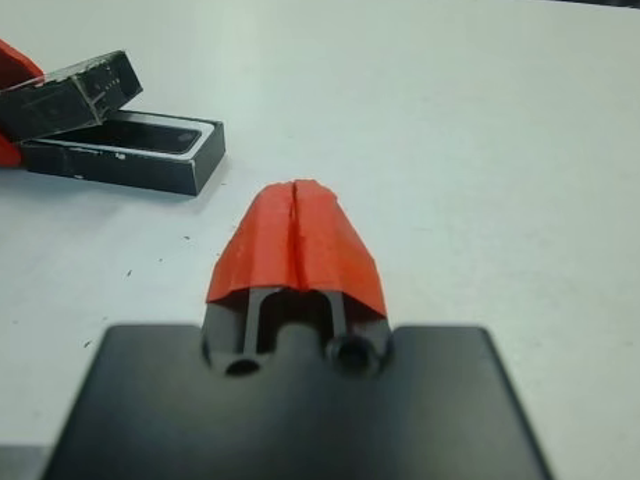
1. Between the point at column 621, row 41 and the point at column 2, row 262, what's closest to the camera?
The nearer one is the point at column 2, row 262.
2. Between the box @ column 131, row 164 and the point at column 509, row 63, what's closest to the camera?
The nearer one is the box @ column 131, row 164.
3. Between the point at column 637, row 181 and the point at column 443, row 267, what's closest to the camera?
The nearer one is the point at column 443, row 267.
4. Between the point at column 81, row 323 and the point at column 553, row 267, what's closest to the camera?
The nearer one is the point at column 81, row 323.
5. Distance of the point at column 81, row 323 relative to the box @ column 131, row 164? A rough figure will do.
The distance is about 0.09 metres.
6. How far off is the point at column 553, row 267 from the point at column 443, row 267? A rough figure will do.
Around 0.05 metres.
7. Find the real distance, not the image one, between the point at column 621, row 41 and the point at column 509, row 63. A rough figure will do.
0.14 metres
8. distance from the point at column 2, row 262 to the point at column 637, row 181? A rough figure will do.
Around 0.32 metres, point to point.
